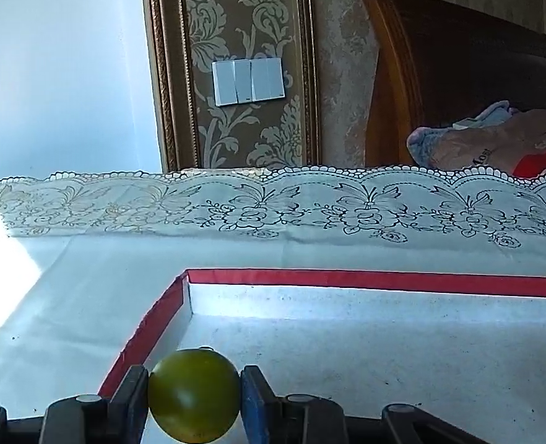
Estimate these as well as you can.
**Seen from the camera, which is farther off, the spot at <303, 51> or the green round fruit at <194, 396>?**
The more distant is the spot at <303, 51>.

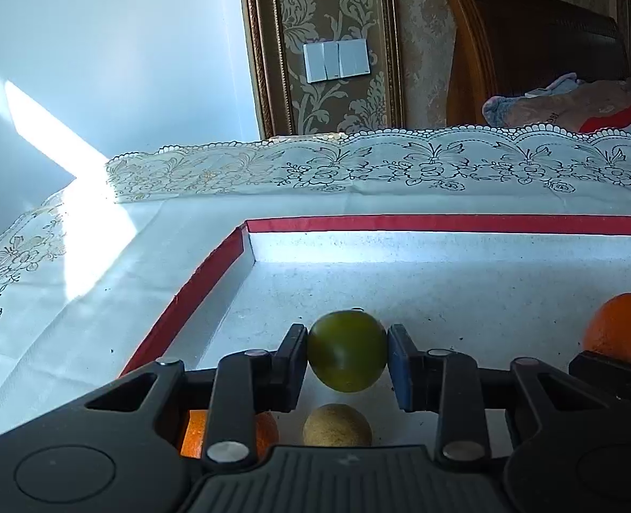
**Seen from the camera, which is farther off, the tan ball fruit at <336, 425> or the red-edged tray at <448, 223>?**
The more distant is the red-edged tray.

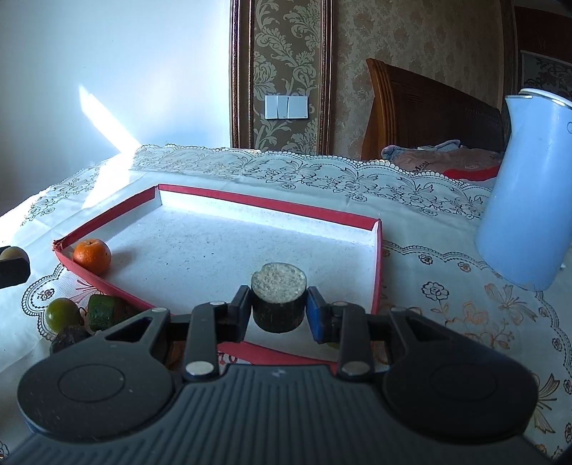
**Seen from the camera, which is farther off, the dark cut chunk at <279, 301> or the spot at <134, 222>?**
The more distant is the spot at <134, 222>.

